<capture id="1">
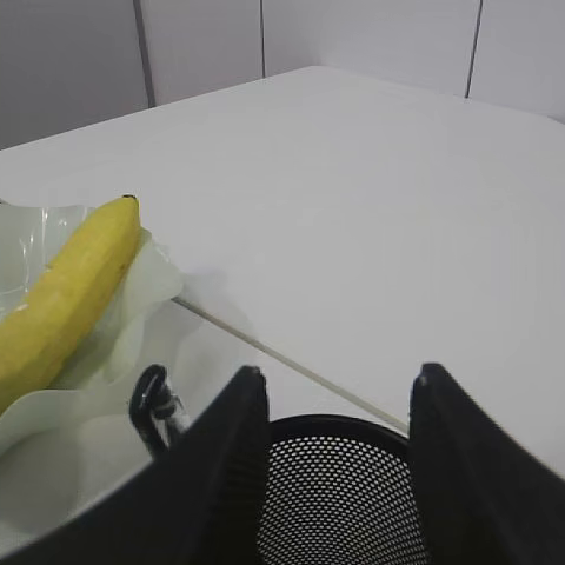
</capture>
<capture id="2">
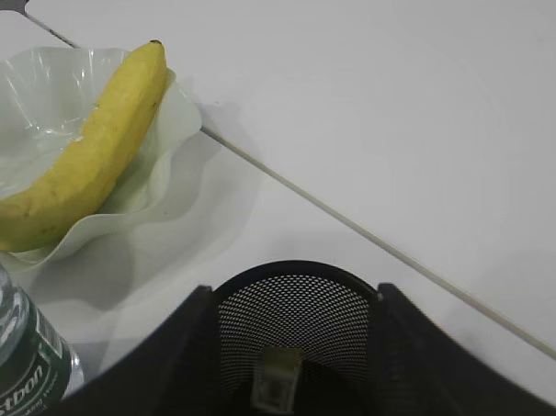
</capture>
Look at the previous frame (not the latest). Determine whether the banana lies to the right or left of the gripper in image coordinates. left
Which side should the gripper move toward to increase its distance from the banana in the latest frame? right
